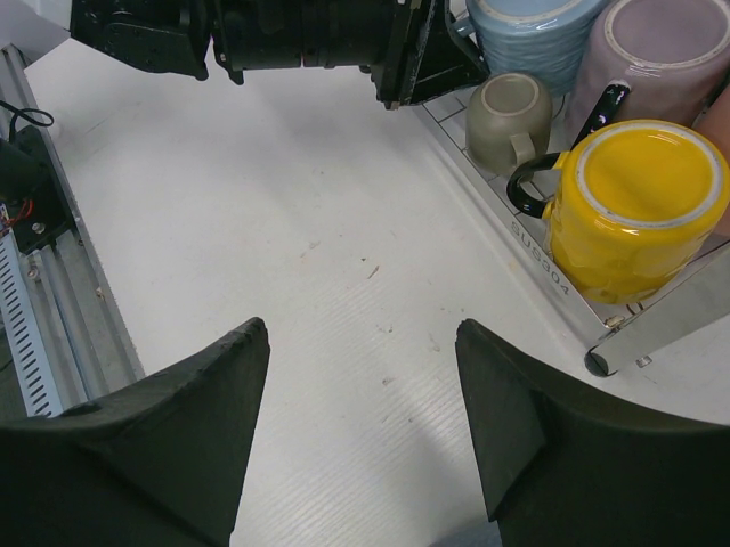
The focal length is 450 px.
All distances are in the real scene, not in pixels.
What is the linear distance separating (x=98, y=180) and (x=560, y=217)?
20.36 inches

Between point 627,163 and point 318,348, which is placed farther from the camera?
point 318,348

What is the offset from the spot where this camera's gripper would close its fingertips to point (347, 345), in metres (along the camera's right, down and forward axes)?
(-0.015, 0.042, 0.231)

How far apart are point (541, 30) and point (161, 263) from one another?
0.401m

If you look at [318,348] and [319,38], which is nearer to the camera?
[319,38]

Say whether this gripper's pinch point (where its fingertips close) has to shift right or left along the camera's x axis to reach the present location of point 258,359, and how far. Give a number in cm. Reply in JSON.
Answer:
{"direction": "left", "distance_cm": 3.2}

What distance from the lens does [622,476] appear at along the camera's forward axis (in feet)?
0.181

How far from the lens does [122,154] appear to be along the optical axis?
53.5 cm

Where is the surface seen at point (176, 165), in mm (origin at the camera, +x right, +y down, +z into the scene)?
(-219, -127, 506)

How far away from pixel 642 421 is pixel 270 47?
299 millimetres

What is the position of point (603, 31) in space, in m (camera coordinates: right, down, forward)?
(0.151, -0.157, 0.280)

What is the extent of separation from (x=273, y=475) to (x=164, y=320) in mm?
187

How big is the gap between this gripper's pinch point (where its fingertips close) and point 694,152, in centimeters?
21.1

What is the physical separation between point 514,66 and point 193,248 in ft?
1.123

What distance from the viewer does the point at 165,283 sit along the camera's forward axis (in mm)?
449

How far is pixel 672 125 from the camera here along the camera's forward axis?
24.3cm

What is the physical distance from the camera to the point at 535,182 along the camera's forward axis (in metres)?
0.338

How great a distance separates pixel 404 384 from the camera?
0.357 metres

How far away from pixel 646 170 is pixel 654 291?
8.6 centimetres

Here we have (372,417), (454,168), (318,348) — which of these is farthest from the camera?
(454,168)

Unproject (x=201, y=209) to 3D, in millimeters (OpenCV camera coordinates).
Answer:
(-177, -72, 474)

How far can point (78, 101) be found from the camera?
0.593 metres

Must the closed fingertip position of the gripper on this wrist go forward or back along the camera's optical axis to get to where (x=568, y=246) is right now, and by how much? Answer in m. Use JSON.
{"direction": "forward", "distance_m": 0.119}

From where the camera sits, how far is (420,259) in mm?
394

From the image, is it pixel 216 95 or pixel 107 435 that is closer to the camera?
pixel 107 435

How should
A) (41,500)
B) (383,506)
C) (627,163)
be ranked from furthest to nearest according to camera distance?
(383,506) > (627,163) > (41,500)

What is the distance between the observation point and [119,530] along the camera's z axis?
0.065m
